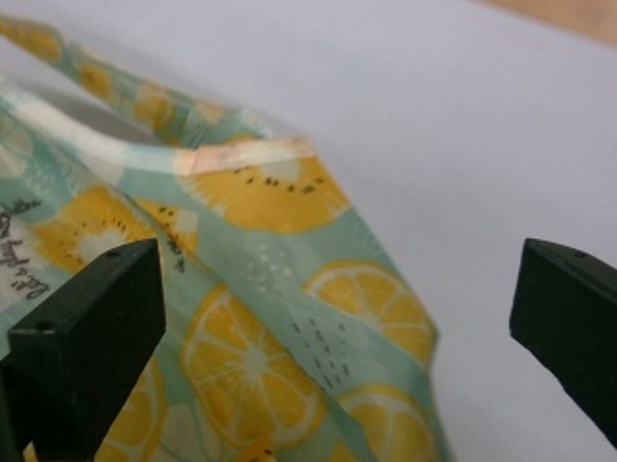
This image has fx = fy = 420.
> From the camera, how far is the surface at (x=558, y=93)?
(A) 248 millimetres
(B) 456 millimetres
(A) 248 millimetres
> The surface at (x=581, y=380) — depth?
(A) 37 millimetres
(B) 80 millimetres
(B) 80 millimetres
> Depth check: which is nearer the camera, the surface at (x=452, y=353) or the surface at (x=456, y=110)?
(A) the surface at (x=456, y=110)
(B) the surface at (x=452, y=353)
(B) the surface at (x=452, y=353)
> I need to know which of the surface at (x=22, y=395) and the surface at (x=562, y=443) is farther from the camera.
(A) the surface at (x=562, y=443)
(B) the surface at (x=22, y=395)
(A) the surface at (x=562, y=443)
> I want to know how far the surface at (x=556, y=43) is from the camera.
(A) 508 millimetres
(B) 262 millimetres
(B) 262 millimetres
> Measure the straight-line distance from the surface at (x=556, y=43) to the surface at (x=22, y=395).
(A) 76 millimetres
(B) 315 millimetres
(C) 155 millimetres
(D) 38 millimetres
(B) 315 millimetres
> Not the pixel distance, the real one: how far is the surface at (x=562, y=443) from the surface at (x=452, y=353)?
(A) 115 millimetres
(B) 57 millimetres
(B) 57 millimetres
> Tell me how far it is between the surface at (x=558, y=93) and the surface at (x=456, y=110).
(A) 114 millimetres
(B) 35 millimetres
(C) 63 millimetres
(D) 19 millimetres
(C) 63 millimetres
